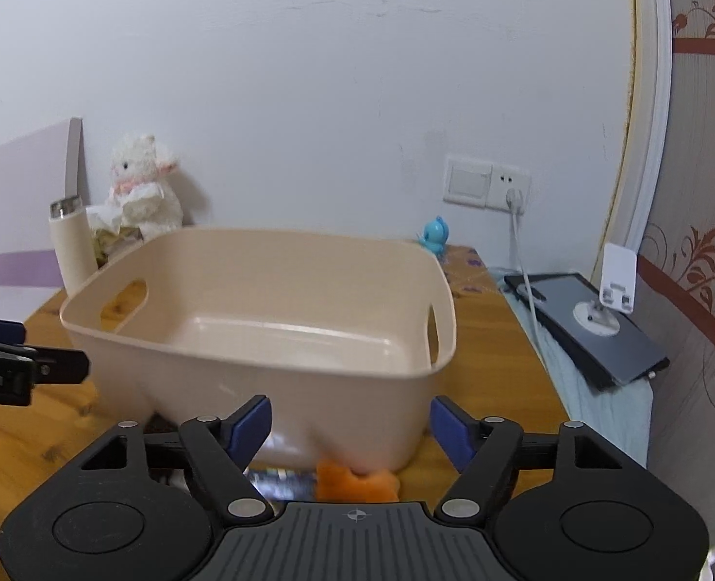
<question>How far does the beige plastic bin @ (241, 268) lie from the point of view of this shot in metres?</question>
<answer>0.384 m</answer>
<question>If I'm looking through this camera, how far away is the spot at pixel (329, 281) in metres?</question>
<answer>0.380 m</answer>
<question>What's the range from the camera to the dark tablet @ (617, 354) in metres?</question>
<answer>0.475 m</answer>
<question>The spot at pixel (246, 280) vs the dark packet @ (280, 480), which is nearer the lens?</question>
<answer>the dark packet @ (280, 480)</answer>
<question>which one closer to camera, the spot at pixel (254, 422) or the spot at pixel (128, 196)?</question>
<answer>the spot at pixel (254, 422)</answer>
